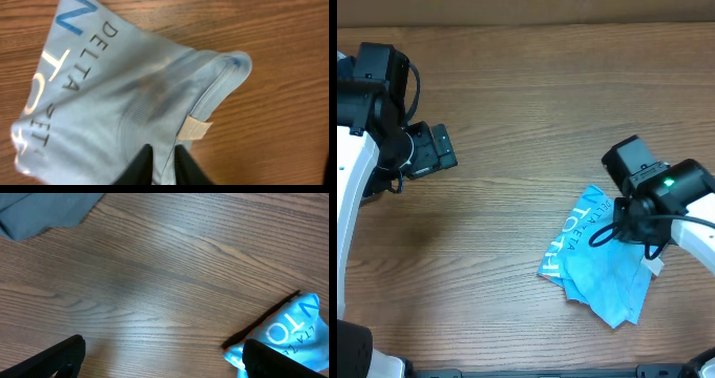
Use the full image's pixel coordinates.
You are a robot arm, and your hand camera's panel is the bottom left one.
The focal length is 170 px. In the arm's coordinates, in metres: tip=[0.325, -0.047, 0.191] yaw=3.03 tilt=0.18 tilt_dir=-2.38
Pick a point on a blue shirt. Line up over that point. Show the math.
Blue shirt: at (293, 327)
Where the gripper would land: (151, 269)
Error right in the picture ≈ 0.264 m
Error up in the picture ≈ -0.106 m
Picture right, in the arm's axes = (cos(yaw), sin(yaw)) = (cos(3.03), sin(3.03)) = (-0.994, 0.111)
Picture up, in the arm's axes = (-sin(yaw), cos(yaw)) = (-0.111, -0.994)
Move = error right × picture right + error up × picture up = 0.264 × (-0.994, 0.111) + (-0.106) × (-0.111, -0.994) = (-0.251, 0.135) m
Target = tip + move = (0.325, -0.047) + (-0.251, 0.135) = (0.074, 0.088) m
Distance to move = √((-0.251)² + 0.135²) = 0.285 m
Lined up to begin with (within 0.02 m)? 0.285 ≥ 0.02, so no
